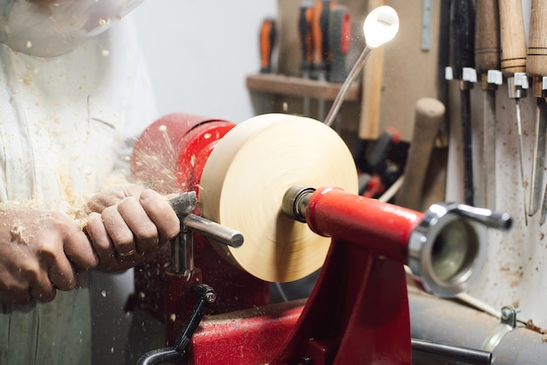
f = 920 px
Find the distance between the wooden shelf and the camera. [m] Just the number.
1.52
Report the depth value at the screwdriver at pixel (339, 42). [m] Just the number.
1.48
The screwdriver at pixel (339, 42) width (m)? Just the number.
0.03
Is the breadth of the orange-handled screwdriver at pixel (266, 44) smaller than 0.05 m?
Yes
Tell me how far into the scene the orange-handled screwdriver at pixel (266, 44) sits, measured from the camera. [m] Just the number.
1.64
